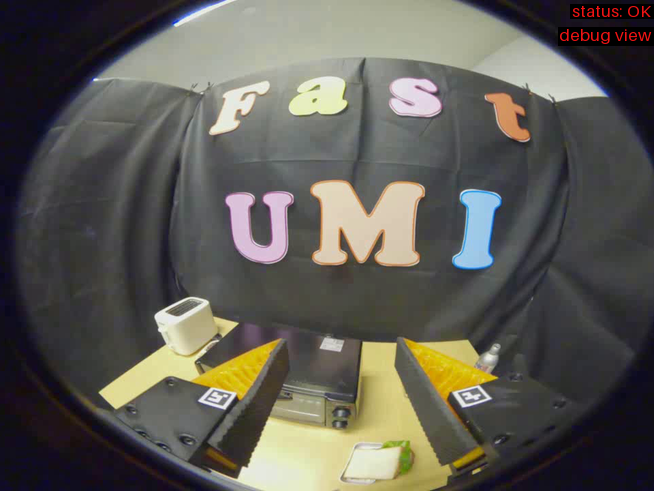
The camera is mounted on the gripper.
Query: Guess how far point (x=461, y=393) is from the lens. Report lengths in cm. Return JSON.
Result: {"estimate_cm": 5.6}
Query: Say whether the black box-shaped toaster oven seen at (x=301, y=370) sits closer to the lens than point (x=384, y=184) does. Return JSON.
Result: {"estimate": true}
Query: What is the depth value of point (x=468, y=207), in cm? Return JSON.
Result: {"estimate_cm": 60.7}
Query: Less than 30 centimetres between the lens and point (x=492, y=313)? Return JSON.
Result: {"estimate": false}
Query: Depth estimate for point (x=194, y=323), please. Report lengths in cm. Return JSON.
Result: {"estimate_cm": 61.3}
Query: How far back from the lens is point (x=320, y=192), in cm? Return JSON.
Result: {"estimate_cm": 69.7}
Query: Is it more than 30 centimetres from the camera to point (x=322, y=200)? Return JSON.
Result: {"estimate": true}
